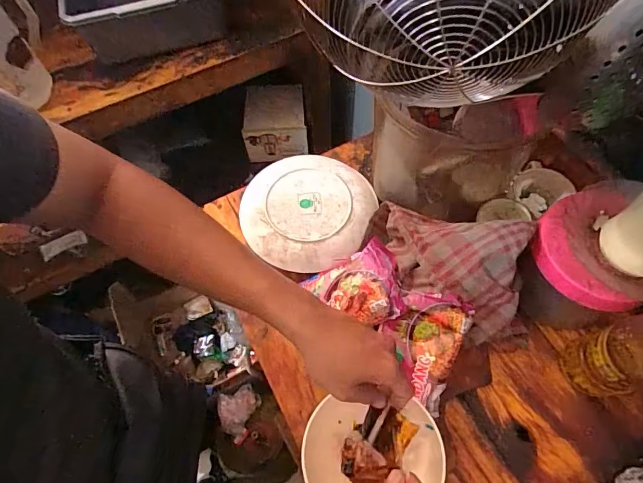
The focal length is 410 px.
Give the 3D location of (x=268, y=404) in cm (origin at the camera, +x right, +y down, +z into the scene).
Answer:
(-15.3, 46.7, 117.2)

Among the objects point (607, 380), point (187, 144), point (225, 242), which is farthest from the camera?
point (187, 144)

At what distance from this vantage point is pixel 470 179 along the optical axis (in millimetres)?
534

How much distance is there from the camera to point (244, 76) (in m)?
0.868

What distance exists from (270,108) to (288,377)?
2.775 ft

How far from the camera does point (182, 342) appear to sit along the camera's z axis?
1.431 meters

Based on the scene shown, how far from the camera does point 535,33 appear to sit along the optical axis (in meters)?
0.249

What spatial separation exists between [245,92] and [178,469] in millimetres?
980

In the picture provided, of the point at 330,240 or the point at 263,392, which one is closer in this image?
the point at 330,240

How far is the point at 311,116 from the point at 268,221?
23.15 inches

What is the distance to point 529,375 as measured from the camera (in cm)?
53.4

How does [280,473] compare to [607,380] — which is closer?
[607,380]

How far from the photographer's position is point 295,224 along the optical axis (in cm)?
57.8

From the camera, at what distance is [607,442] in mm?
488

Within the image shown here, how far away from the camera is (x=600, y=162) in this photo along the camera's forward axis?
0.548 metres

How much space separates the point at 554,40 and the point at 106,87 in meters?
0.837

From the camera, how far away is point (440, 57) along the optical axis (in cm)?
26.2

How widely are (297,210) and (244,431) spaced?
82.0 cm

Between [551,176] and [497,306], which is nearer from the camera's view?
[497,306]

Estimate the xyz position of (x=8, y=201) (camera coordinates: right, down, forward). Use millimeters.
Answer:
(-239, -31, 311)

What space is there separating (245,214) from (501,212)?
0.352 meters

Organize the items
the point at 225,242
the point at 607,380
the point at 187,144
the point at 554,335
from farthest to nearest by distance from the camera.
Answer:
1. the point at 187,144
2. the point at 554,335
3. the point at 607,380
4. the point at 225,242

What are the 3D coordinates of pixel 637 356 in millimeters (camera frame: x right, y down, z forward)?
(329, 120, 426)
